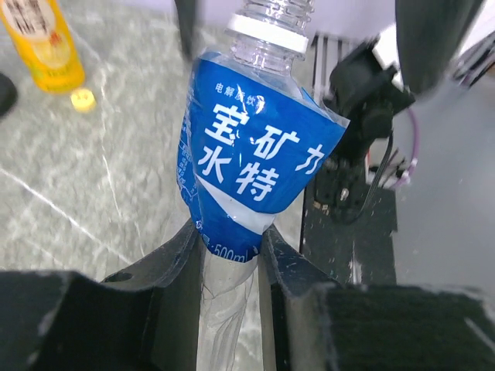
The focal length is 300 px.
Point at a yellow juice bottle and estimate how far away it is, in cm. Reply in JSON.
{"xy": [35, 23], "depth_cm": 34.6}
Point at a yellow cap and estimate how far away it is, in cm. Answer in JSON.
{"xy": [83, 100], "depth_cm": 41.8}
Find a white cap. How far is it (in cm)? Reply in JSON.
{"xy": [265, 31], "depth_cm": 10.2}
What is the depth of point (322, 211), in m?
0.390
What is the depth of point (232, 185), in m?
0.108
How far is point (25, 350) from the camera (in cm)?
3.2
